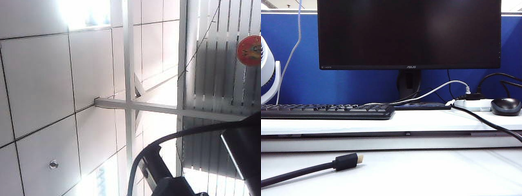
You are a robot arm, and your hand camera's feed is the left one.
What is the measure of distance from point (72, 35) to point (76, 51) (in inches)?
4.27

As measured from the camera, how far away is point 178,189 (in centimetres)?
17.9

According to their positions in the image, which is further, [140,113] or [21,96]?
[140,113]

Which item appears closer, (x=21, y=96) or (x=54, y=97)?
(x=21, y=96)

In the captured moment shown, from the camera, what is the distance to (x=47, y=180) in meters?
1.852

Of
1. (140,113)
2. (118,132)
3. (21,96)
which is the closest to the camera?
(21,96)

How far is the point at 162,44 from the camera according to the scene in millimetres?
3145

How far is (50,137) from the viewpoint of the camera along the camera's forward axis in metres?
1.845

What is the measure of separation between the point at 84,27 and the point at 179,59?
0.691 m

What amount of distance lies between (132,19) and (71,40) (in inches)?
18.15

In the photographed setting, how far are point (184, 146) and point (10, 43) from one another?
128.3 cm

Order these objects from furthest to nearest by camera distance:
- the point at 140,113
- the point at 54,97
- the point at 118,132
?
the point at 118,132
the point at 140,113
the point at 54,97

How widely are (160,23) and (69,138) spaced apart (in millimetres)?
1639

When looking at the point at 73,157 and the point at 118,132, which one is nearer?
the point at 73,157

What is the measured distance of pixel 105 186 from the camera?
2.481 m

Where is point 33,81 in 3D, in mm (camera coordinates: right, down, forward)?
(-568, -97, 1683)

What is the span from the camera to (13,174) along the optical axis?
63.28 inches

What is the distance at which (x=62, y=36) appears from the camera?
1865 millimetres

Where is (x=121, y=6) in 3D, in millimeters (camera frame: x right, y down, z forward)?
(-76, -741, 2424)

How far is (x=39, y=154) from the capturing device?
1.775m

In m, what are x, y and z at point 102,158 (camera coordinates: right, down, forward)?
(-0.235, 0.501, 2.393)

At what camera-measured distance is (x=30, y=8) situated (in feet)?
5.334

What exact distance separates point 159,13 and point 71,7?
1.313 meters
